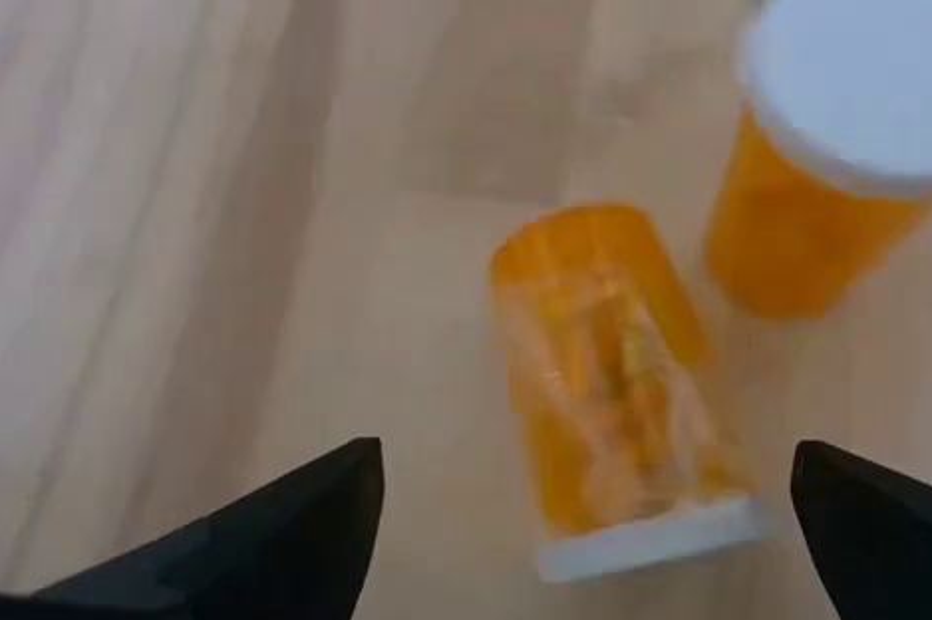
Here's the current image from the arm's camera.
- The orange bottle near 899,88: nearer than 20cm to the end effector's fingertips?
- Yes.
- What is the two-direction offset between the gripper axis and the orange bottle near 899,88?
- Right by 4.2cm; up by 6.1cm.
